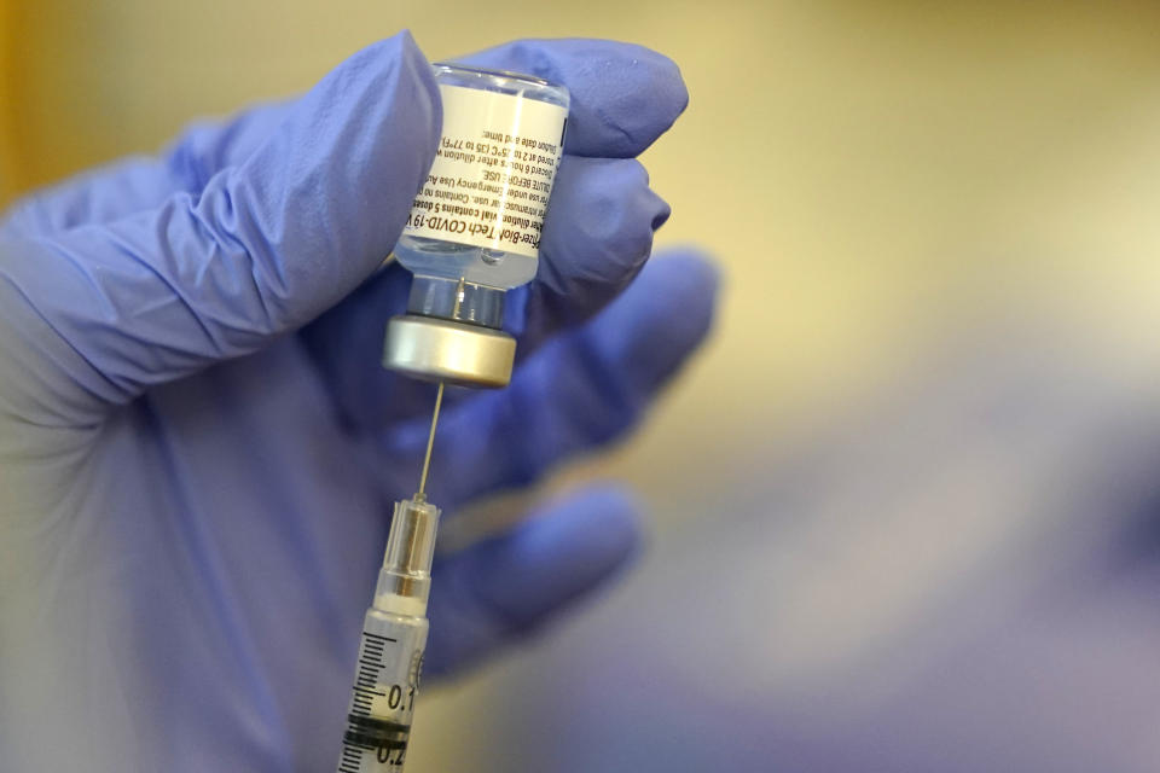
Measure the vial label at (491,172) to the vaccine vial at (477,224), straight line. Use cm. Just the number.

0.6

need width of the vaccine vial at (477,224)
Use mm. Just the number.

14

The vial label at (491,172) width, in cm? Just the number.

1.7

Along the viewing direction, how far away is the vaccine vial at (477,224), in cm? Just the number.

17.5

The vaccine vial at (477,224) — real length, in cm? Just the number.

3.5

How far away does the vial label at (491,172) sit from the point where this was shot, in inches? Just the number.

6.9

